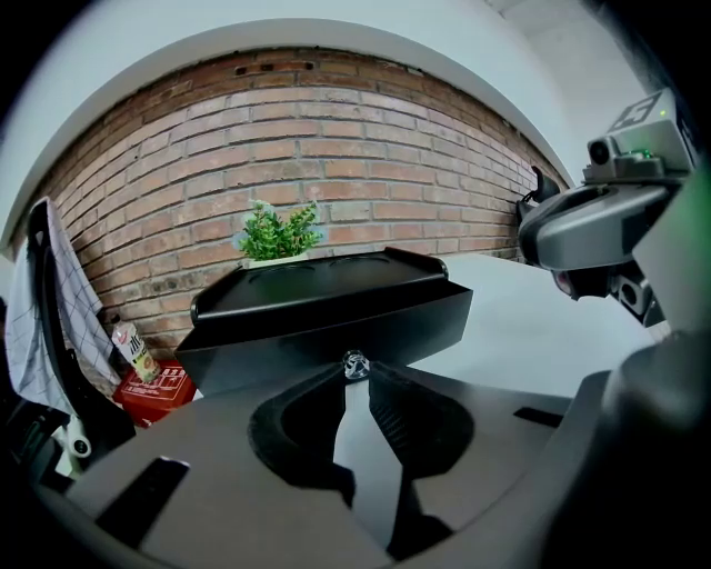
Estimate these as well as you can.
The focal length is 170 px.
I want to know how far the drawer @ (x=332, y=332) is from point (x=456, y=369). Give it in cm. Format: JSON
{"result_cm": 12.4}

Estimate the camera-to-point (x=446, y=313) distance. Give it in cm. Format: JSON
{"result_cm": 14.2}

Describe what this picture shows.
A wide-angle view from a robot gripper facing a black box-like object on a white table, with a brick wall behind it and another robot arm on the right.

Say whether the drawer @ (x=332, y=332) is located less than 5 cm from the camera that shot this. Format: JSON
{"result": false}

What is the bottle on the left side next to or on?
The bottle is by the red box.

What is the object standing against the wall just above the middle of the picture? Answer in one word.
Plant

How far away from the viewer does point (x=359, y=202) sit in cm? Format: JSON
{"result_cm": 44.0}

